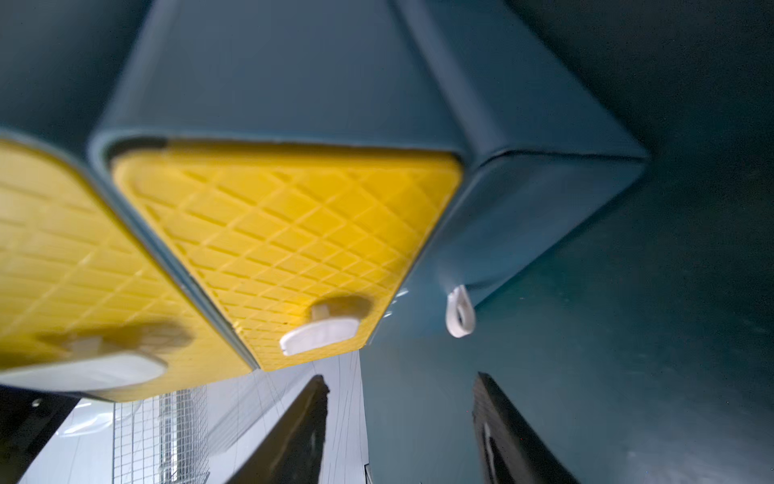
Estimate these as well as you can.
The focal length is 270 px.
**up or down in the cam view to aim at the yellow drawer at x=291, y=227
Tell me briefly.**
The gripper should go up.

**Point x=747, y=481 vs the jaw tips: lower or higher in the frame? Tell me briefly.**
In the frame, point x=747, y=481 appears lower than the jaw tips.

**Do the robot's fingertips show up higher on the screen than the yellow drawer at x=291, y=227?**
No.

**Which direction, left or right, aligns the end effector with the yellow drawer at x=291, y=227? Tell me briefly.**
Left!

